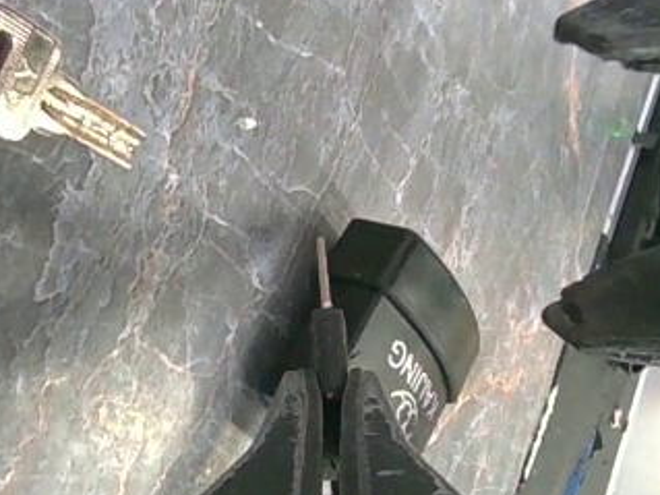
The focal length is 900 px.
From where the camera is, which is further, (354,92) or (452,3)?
(452,3)

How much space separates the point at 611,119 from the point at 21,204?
30.8 cm

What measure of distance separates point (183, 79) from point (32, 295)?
0.166 feet

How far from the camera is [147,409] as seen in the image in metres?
0.174

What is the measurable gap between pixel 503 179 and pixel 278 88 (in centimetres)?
13.0

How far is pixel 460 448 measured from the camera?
302mm

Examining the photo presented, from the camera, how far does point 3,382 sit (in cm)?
14.6

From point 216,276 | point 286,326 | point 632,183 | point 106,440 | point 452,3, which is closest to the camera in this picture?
point 106,440

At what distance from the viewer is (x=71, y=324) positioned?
0.156 meters

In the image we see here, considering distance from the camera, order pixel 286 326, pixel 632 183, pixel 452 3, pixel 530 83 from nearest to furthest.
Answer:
pixel 286 326
pixel 452 3
pixel 530 83
pixel 632 183

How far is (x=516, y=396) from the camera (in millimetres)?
342

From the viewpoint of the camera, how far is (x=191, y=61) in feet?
0.566

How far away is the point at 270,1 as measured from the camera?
190 mm

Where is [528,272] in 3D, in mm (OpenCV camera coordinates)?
(74, 9, 333)

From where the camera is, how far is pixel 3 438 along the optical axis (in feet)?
0.482

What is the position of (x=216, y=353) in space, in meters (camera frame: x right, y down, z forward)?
(-0.024, 0.022, 0.189)

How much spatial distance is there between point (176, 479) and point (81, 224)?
6.0cm

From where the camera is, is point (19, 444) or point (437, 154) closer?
point (19, 444)

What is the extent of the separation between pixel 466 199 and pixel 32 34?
0.170 metres

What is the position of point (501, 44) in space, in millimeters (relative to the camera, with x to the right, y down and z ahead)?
(55, -65, 289)

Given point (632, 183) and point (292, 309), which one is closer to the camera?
point (292, 309)

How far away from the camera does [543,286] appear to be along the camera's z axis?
350 millimetres

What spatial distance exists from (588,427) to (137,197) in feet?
1.022
